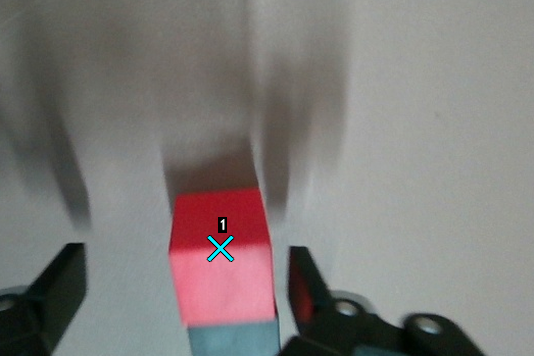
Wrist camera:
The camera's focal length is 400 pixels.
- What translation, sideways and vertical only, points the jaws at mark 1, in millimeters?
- 13 mm to the right and 27 mm up should do it.
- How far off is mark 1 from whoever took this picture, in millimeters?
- I'd estimate 124 mm.
